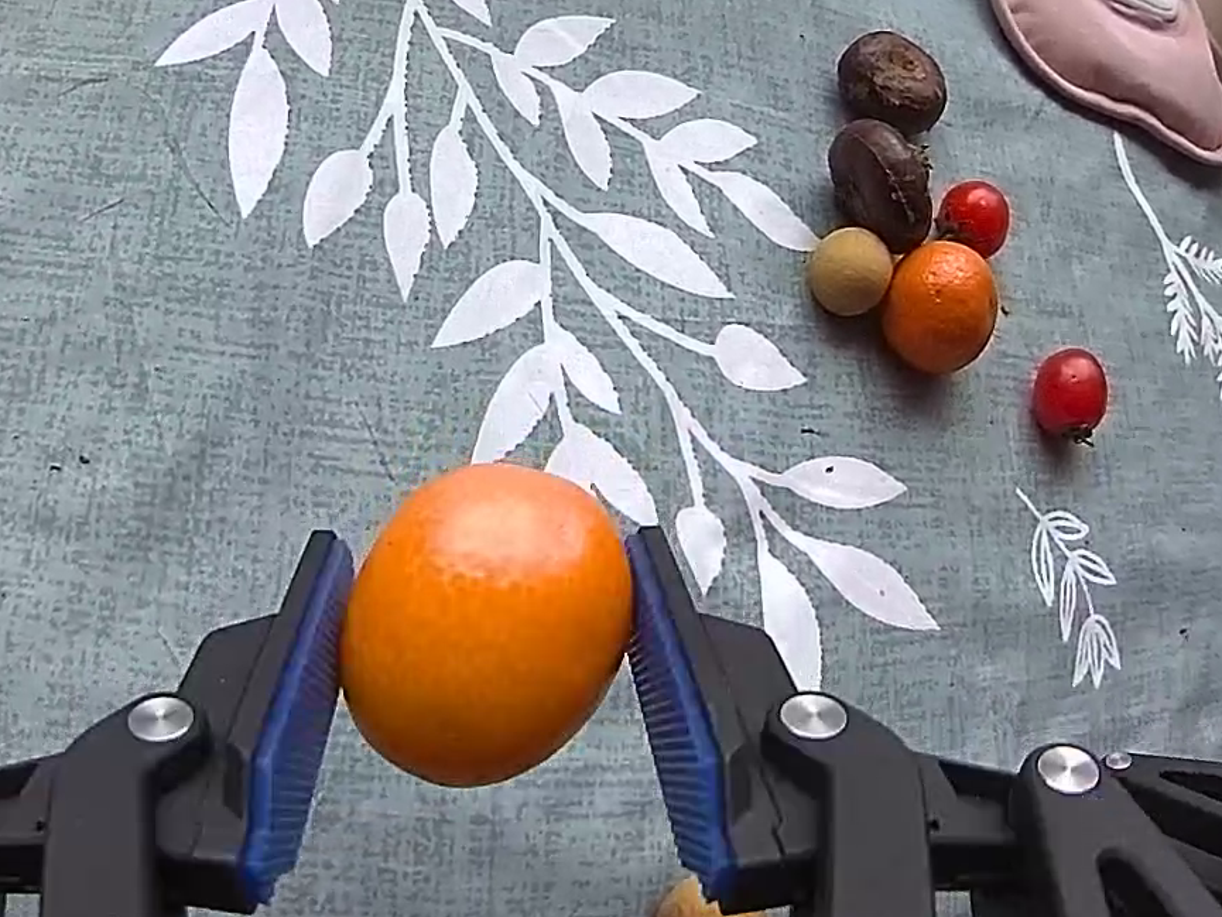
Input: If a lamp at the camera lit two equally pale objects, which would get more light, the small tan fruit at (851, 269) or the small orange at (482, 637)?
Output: the small orange
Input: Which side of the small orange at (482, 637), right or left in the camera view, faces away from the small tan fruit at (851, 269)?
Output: left
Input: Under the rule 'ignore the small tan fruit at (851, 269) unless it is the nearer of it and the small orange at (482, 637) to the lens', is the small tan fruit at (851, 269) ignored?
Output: yes
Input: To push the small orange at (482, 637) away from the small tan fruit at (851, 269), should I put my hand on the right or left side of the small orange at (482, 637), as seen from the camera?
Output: right
